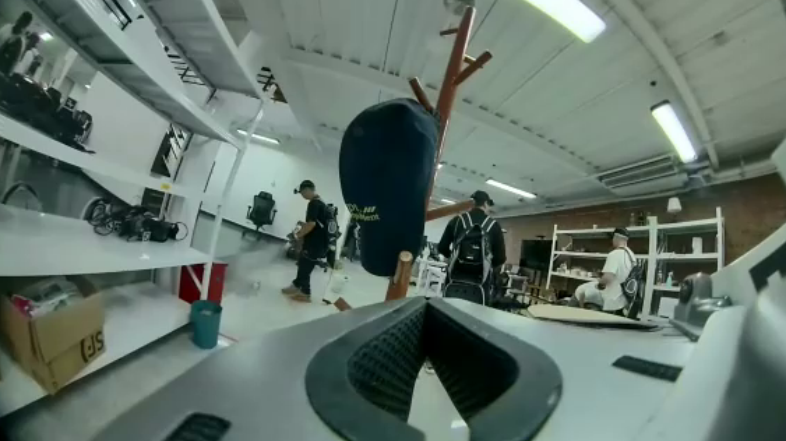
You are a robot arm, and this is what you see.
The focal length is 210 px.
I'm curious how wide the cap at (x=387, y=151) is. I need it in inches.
4.7 inches
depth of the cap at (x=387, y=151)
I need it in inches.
10.5 inches
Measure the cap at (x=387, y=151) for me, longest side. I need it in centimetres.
25.2 centimetres
